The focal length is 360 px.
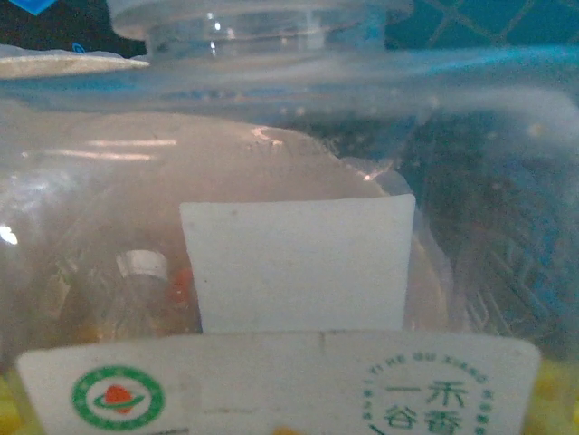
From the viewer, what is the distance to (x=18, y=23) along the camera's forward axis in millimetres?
400

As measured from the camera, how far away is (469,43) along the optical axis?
250 mm

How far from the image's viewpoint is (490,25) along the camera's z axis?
0.780ft

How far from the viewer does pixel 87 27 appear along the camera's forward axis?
0.368 m

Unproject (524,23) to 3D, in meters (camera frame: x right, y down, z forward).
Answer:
(0.153, -0.130, 0.230)

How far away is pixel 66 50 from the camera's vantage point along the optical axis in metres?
0.402

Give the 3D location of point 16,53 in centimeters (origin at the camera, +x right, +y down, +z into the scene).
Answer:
(-12.1, -7.4, 15.5)

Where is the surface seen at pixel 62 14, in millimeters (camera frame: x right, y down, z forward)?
(-239, -216, 368)

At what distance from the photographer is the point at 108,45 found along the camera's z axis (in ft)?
1.231

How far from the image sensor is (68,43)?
0.393m

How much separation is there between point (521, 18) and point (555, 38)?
0.026 meters

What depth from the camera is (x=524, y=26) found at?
231 millimetres

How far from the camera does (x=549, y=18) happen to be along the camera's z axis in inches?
8.82
